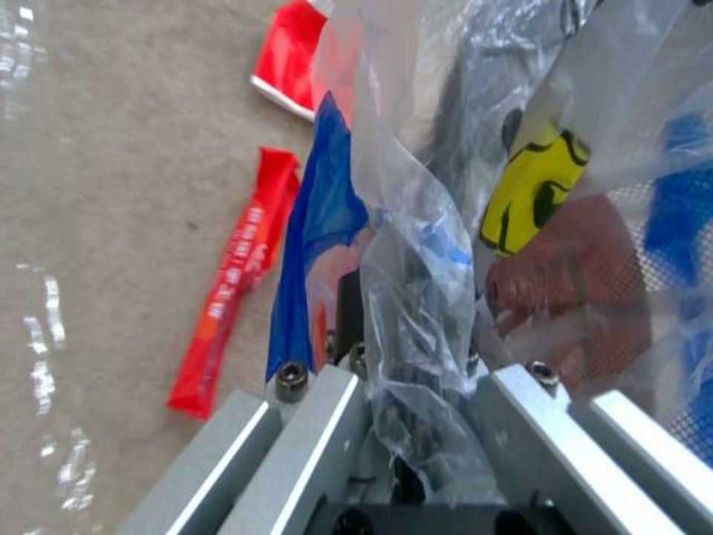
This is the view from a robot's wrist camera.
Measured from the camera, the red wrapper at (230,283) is 14.6in away.
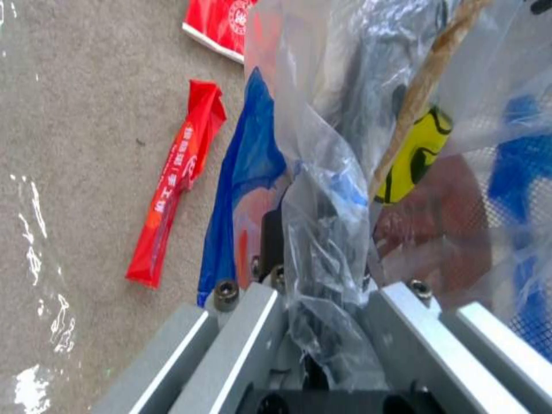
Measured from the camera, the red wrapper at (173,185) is 14.9in away.
